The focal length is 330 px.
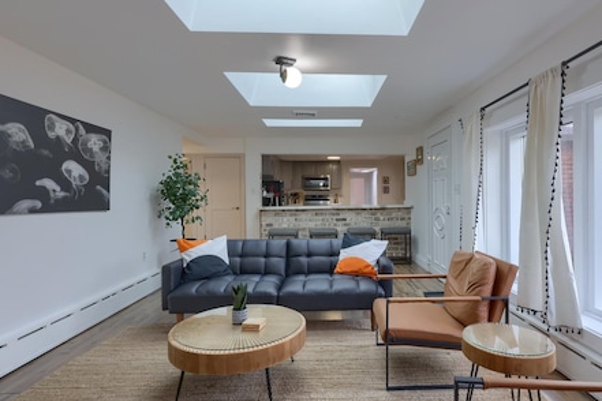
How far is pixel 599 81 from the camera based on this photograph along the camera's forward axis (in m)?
1.80

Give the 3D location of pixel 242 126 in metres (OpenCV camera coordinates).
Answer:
(-0.90, -1.23, 5.67)

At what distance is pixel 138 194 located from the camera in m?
4.54

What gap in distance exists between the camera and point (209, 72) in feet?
10.7

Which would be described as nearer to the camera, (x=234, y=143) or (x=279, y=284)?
(x=279, y=284)

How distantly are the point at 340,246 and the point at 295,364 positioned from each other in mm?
1552

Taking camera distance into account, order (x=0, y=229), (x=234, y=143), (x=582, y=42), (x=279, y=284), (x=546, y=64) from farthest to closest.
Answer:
(x=234, y=143) > (x=279, y=284) > (x=0, y=229) > (x=546, y=64) > (x=582, y=42)

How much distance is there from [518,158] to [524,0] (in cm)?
185

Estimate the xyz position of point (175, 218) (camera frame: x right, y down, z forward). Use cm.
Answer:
(-166, 24, 494)

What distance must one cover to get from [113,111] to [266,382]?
338 cm

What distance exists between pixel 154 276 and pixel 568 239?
4.81 meters

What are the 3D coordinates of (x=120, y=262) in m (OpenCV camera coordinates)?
(-1.98, 0.70, 4.19)

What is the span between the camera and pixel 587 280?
2.15 metres

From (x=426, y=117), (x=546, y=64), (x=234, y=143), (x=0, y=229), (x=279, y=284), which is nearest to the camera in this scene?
(x=546, y=64)

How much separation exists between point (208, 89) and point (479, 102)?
9.67 feet

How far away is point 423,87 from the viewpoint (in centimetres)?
342

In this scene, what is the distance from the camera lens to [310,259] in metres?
3.84

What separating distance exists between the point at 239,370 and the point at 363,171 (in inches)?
341

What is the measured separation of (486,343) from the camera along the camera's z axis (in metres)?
1.68

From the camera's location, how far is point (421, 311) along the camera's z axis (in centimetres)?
249

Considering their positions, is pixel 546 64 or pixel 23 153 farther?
pixel 23 153

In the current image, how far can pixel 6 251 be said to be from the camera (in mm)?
2838
